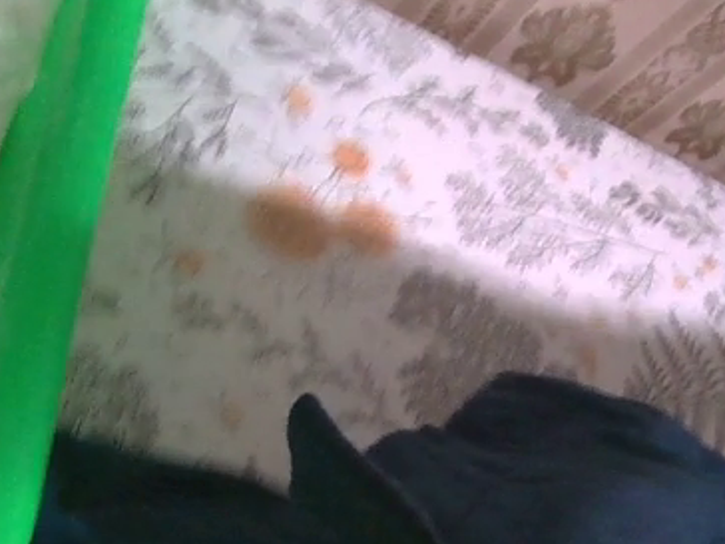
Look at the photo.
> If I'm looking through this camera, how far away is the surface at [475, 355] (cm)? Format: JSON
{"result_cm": 38.0}
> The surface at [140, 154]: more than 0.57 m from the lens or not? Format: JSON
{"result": false}
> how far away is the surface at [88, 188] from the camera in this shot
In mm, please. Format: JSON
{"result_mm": 214}
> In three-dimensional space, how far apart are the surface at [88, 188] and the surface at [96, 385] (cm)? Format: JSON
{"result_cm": 10.3}
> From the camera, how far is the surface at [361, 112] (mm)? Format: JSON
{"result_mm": 410}
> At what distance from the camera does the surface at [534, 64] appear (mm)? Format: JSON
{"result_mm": 502}
